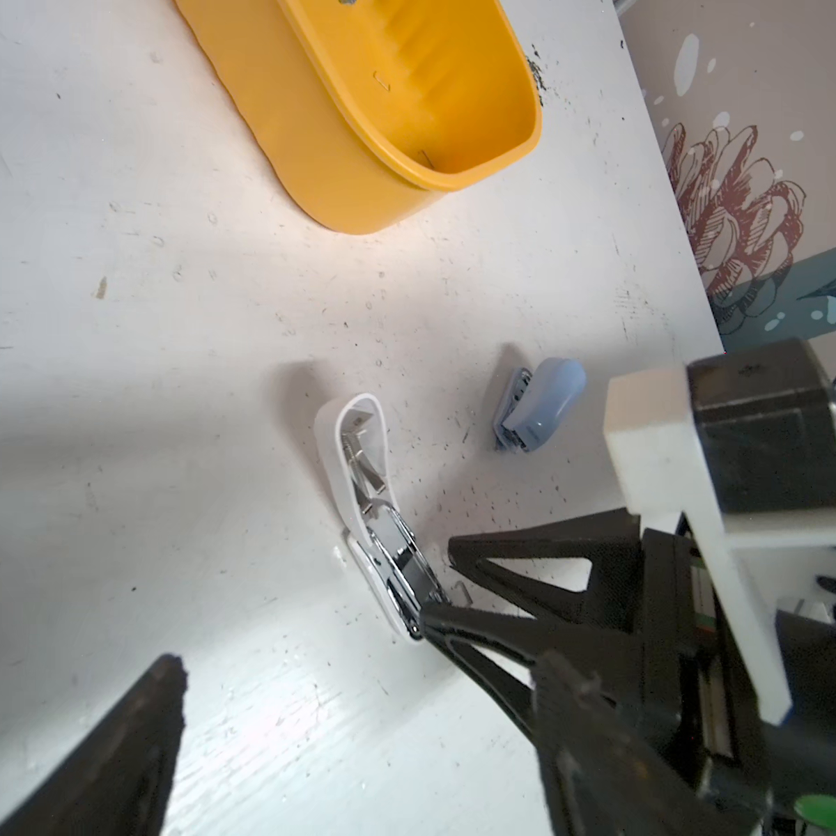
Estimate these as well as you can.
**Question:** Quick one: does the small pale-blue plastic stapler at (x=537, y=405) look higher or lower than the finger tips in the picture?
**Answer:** In the picture, the small pale-blue plastic stapler at (x=537, y=405) appears higher than the finger tips.

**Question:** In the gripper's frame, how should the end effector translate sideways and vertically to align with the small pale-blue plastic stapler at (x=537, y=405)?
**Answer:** It's 0.104 m to the right and 0.029 m down in the gripper's frame.

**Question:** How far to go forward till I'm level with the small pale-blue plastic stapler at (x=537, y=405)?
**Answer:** That'd be 0.172 m.

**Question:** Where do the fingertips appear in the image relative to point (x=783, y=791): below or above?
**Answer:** In the image, the fingertips are above point (x=783, y=791).

